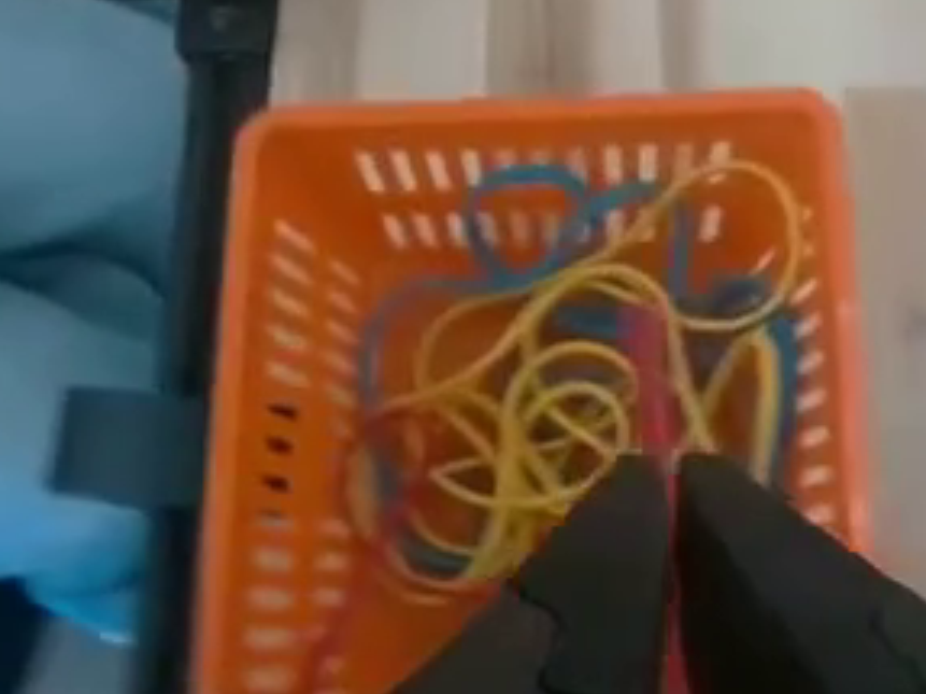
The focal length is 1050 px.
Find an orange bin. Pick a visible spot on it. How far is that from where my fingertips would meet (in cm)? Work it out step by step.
Where the fingertips would meet: at (670, 494), depth ≈ 10.9 cm
Orange bin: at (517, 385), depth ≈ 22.5 cm
Ahead = object depth − fingertip depth = 22.5 − 10.9 = 11.6 cm
Right of the fingertips ≈ -2.1 cm
Down from the fingertips ≈ -0.4 cm
Distance = √(ahead² + right² + down²) = √(11.6² + (-2.1)² + (-0.4)²) = 11.8 cm
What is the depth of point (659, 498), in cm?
9.4
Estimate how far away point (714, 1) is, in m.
0.262
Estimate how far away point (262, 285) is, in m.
0.197
